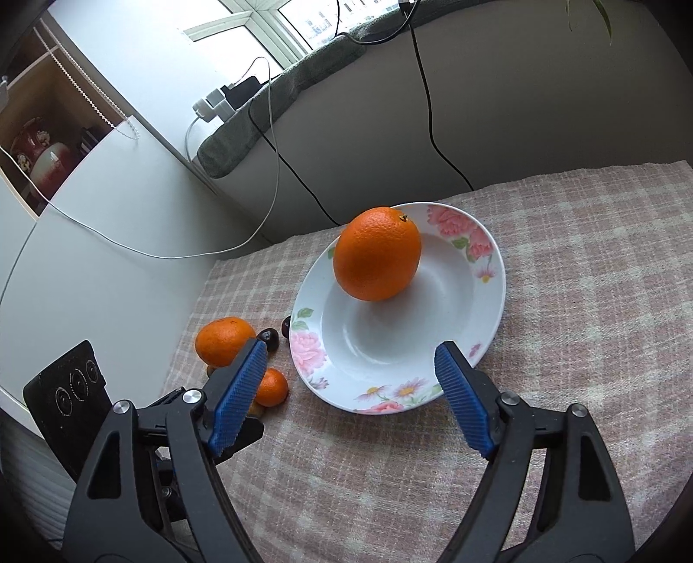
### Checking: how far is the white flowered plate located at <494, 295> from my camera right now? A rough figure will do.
6 inches.

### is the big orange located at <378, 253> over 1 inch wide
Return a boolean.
True

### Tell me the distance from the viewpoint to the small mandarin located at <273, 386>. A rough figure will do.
8 inches.

